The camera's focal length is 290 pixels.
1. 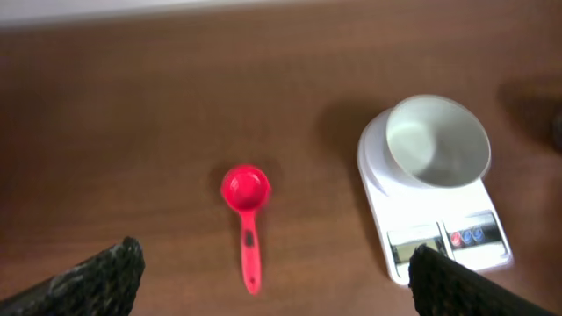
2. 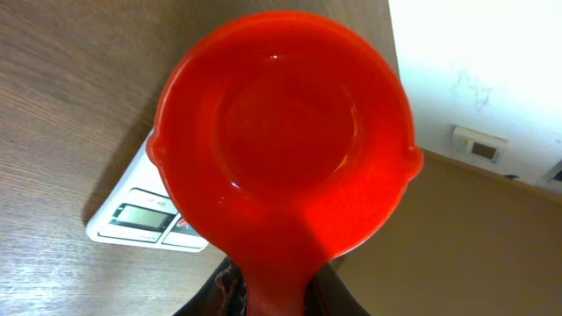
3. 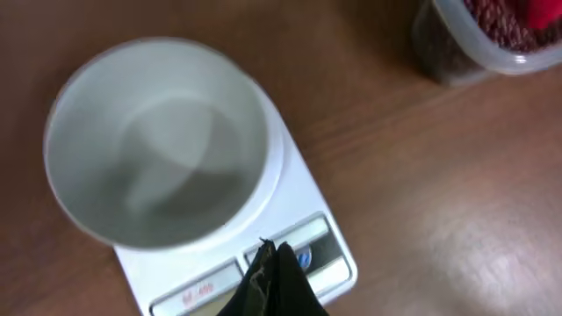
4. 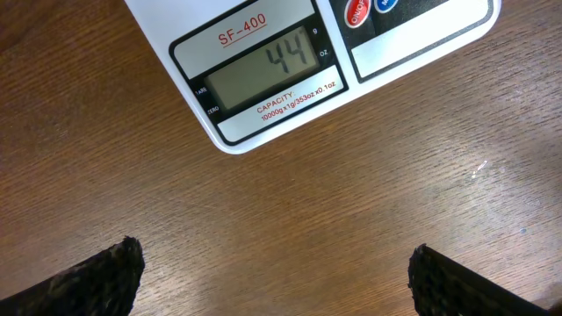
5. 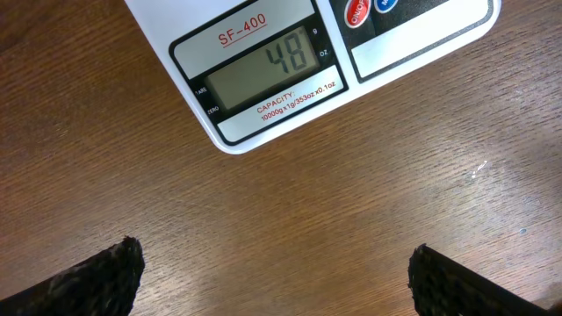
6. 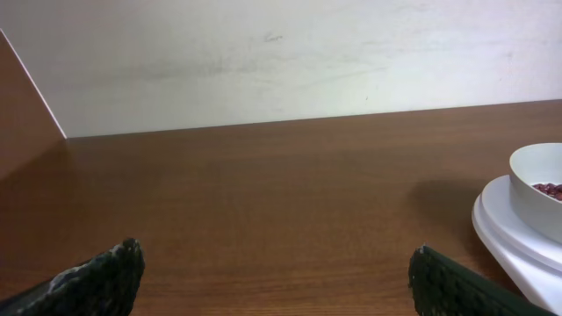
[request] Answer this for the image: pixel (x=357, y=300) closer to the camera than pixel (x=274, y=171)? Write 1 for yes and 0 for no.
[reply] 1
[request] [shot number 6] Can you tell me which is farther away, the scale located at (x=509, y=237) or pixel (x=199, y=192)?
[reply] Pixel (x=199, y=192)
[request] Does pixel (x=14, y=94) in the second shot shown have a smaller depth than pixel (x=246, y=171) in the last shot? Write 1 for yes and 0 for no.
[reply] 1
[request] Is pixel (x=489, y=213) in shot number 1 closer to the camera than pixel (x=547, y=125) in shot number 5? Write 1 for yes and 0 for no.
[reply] 0
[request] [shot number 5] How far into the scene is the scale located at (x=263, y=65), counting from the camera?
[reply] 0.134 m
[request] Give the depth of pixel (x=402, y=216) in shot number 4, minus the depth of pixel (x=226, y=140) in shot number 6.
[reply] -0.389 m
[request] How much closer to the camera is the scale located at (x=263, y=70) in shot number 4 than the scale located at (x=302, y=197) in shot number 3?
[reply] 0.089 m
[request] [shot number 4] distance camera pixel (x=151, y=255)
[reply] 0.187 m
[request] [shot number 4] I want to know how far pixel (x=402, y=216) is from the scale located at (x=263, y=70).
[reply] 0.125 m
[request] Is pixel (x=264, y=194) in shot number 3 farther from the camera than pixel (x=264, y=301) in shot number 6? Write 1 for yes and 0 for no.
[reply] 0
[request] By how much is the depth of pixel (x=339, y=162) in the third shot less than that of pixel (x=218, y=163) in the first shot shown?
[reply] 0.160 m
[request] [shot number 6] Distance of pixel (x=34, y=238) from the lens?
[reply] 0.377 m
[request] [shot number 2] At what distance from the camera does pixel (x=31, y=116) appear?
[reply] 0.199 m
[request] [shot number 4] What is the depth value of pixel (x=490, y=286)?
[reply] 0.066 m
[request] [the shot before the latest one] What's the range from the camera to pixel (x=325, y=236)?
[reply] 0.185 m
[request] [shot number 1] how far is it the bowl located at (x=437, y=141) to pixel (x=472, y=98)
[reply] 0.158 m
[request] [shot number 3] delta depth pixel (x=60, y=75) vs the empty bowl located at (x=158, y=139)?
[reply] 0.046 m
